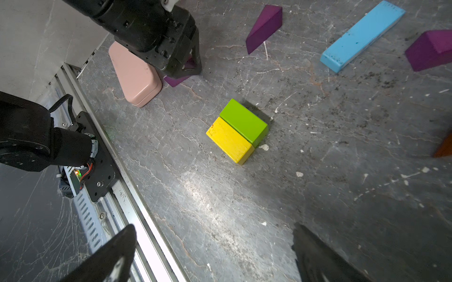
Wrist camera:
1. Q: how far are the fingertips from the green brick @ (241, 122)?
About 0.134 metres
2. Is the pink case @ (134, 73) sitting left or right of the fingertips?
Left
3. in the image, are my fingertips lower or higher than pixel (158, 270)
Higher
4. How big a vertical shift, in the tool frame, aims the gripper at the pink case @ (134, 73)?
0.061 metres up
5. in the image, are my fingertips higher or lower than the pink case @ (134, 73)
Lower
